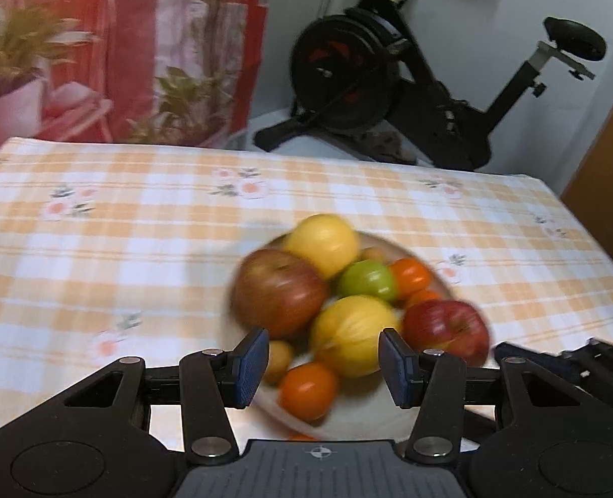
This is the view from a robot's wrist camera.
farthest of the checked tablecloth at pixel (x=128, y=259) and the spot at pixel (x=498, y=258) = spot at pixel (x=498, y=258)
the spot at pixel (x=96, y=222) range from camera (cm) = 32
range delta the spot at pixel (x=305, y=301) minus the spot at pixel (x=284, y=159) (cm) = -22
